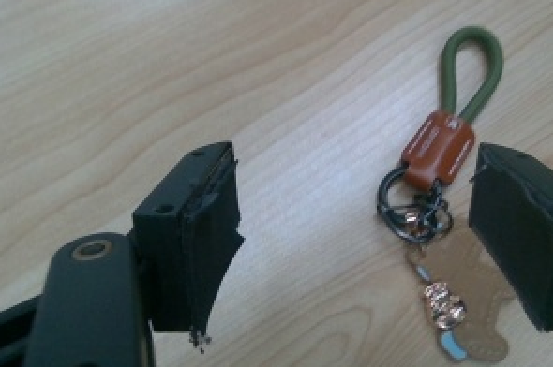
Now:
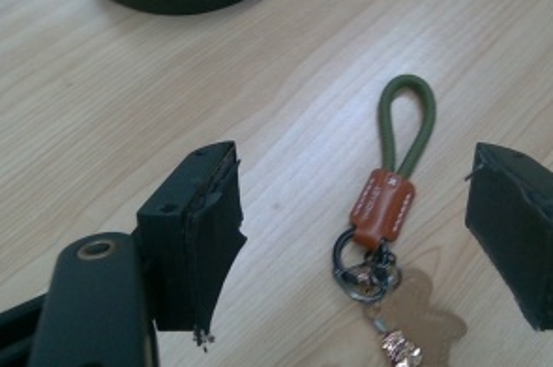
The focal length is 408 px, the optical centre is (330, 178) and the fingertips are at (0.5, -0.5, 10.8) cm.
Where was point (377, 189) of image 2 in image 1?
[436, 129]
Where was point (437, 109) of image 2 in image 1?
[504, 66]
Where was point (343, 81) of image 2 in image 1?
[410, 24]
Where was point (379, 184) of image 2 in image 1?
[438, 125]
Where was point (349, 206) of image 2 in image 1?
[403, 144]
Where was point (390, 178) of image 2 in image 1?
[451, 121]
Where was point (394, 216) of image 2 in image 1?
[451, 159]
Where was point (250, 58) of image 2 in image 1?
out of view
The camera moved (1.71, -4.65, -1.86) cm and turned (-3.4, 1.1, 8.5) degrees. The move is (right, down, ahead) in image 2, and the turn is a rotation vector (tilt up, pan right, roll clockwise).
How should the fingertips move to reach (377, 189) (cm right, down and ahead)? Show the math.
In image 1: (436, 129)
Lens distortion: small
Corrected for the turn = (436, 129) rotated by (3.4, -1.1, -8.5) degrees = (418, 90)
Shift in y = 90 − 189 = -99 px
Pixels from centre = 90 − 178 = -88 px
Depth = (focal length × move down − pixels from centre × move ahead) ÷ shift = (408 × (-4.65) − (-88) × (-1.86)) ÷ (-99) = (-1897.2 − 163.68) ÷ (-99) = -2060.88 ÷ (-99) = 20.8 cm
Right of the camera = (x − centre x) × depth ÷ focal length = (377 − 330) × 20.8 ÷ 408 = 2.4 cm
Down from the camera = (y − centre y) × depth ÷ focal length = (189 − 178) × 20.8 ÷ 408 = 0.6 cm
From the fingertips = (right, down, depth) − fingertips = (2.4, 0.6, 20.8) − (0.5, -0.5, 10.8) = (1.9, 1.1, 10.0) cm
Between the fingers? no
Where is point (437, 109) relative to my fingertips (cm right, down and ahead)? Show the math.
In image 1: (504, 66)
Lens distortion: small
Corrected for the turn = (504, 66) rotated by (3.4, -1.1, -8.5) degrees = (478, 16)
Shift in y = 16 − 109 = -93 px
Pixels from centre = 16 − 178 = -162 px
Depth = (focal length × move down − pixels from centre × move ahead) ÷ shift = (408 × (-4.65) − (-162) × (-1.86)) ÷ (-93) = (-1897.2 − 301.32) ÷ (-93) = -2198.52 ÷ (-93) = 23.6 cm
Right of the camera = (x − centre x) × depth ÷ focal length = (437 − 330) × 23.6 ÷ 408 = 6.2 cm
Down from the camera = (y − centre y) × depth ÷ focal length = (109 − 178) × 23.6 ÷ 408 = -4.0 cm
From the fingertips = (right, down, depth) − fingertips = (6.2, -4.0, 23.6) − (0.5, -0.5, 10.8) = (5.7, -3.5, 12.8) cm
Between the fingers? no
